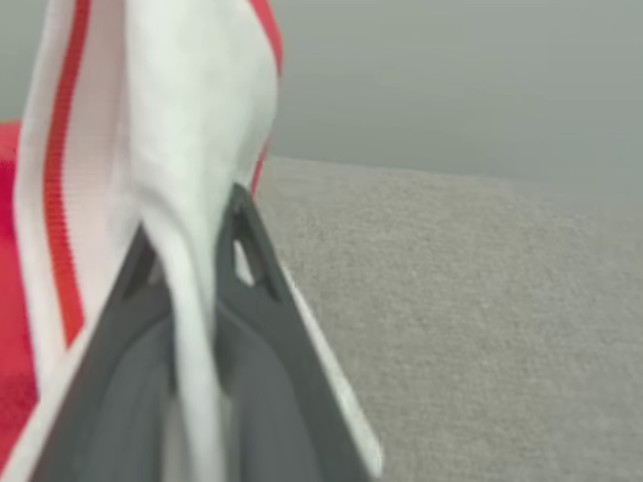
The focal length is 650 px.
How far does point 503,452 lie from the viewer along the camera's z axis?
0.226m

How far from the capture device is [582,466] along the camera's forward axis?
22.9cm

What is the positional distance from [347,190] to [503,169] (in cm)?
37.1

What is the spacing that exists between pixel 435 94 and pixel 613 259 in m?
0.311

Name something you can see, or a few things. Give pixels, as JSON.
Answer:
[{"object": "white band", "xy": [157, 132]}]

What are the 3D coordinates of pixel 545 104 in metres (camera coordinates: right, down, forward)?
(0.195, -0.122, 0.600)

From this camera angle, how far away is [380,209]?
311mm

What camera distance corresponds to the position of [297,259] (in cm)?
27.2

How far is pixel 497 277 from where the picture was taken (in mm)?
287

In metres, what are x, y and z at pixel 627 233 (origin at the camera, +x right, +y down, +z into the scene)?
(0.140, -0.005, 0.328)

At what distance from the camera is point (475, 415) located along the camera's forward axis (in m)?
0.234

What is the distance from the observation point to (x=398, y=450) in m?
0.217

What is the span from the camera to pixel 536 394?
0.246 m
